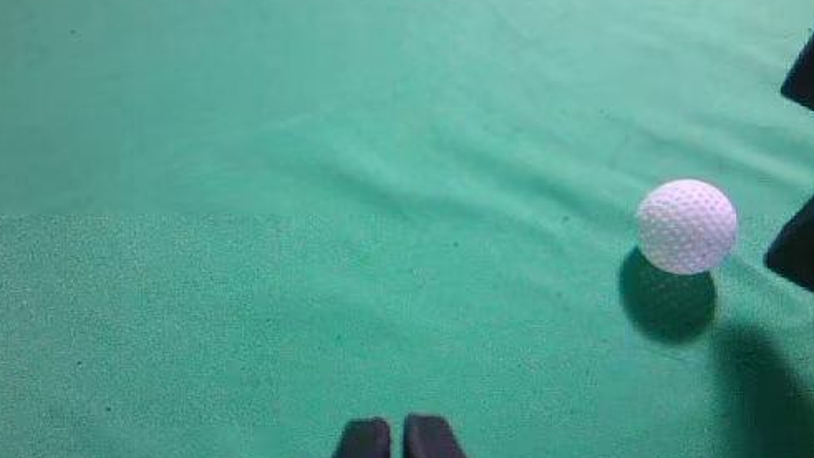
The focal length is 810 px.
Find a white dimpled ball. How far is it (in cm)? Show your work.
Pixel: (687, 219)
Edges: (687, 180), (687, 274)
Size in pixels = 274 - 180 = 94 px
Actual size ≈ 3.8 cm
Depth = focal length × actual size / size in pixels = 810 × 3.8 / 94 = 32.7 cm
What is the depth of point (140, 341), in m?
0.319
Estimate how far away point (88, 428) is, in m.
0.297
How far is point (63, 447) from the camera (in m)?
0.293
